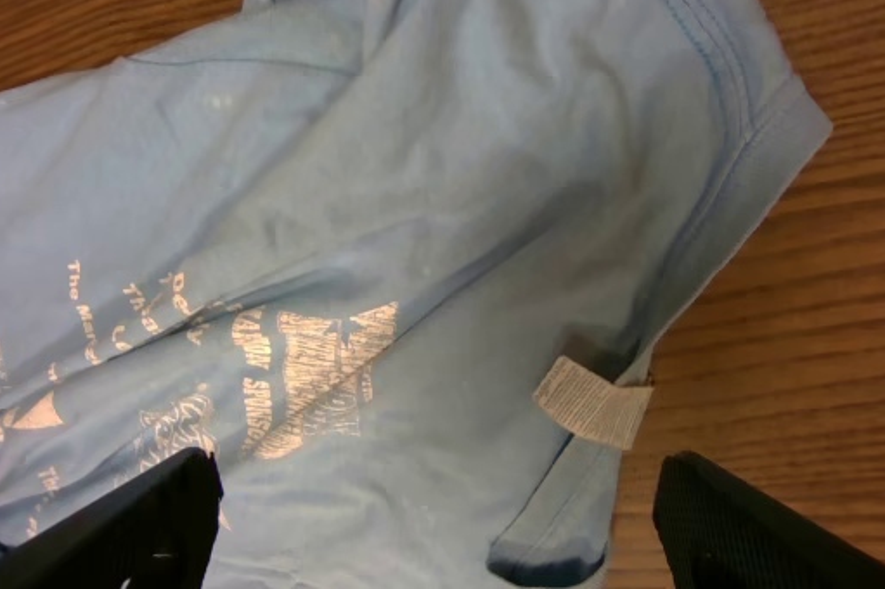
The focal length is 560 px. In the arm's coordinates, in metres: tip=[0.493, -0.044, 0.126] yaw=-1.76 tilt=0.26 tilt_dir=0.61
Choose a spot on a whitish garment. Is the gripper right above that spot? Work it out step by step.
Whitish garment: at (262, 241)
Spot straight below the gripper: (503, 284)
Error right in the image ≈ -0.101 m
Error up in the image ≈ 0.013 m
Image right, in the arm's axes = (cos(yaw), sin(yaw)) = (cos(-1.76), sin(-1.76)) = (-0.188, -0.982)
Image up, in the arm's axes = (-sin(yaw), cos(yaw)) = (0.982, -0.188)
Move = error right × image right + error up × image up = -0.101 × (-0.188, -0.982) + 0.013 × (0.982, -0.188) = (0.032, 0.097) m
Goal = tip + move = (0.493, -0.044) + (0.032, 0.097) = (0.525, 0.053) m
Length of the move = √(0.032² + 0.097²) = 0.102 m
Lined up (within 0.02 m)? 0.102 ≥ 0.02, so no
